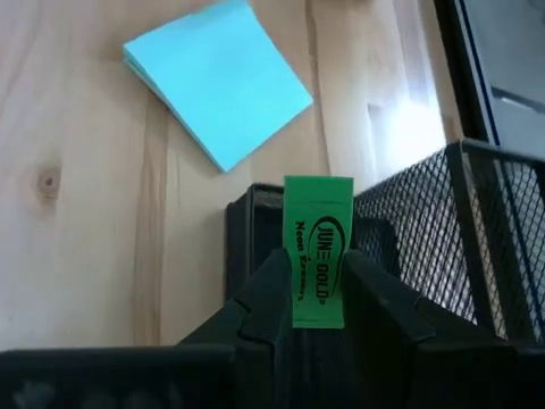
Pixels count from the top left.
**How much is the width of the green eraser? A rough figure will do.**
16 millimetres

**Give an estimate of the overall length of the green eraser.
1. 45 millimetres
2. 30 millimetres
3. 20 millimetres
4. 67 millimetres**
1. 45 millimetres

